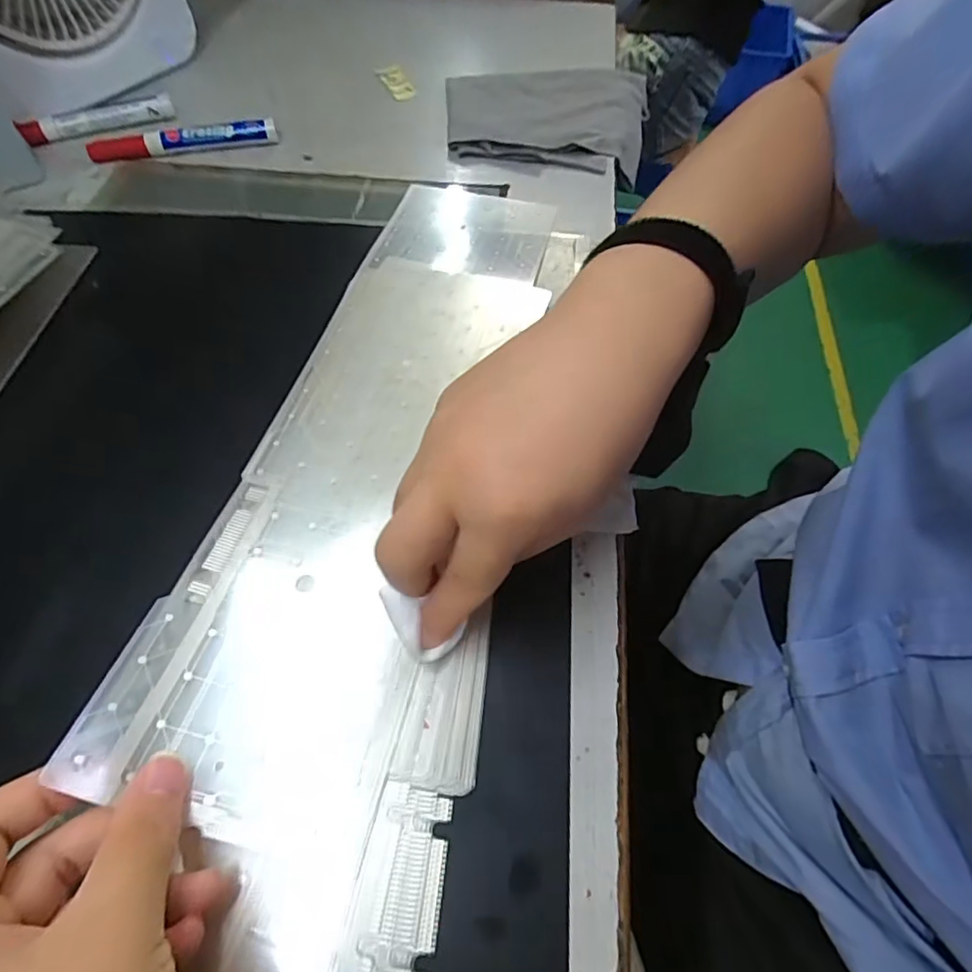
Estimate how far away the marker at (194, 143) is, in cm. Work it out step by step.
Edge pixels: (87, 152), (276, 130)
Real size across the view ≈ 14.8 cm
Size in pixels = sqrt((276 - 87)^2 + (152 - 130)^2) = 190 px
Focal length ≈ 570 px
Depth = focal length * real size / size in pixels = 570 * 14.8 / 190 = 44.4 cm
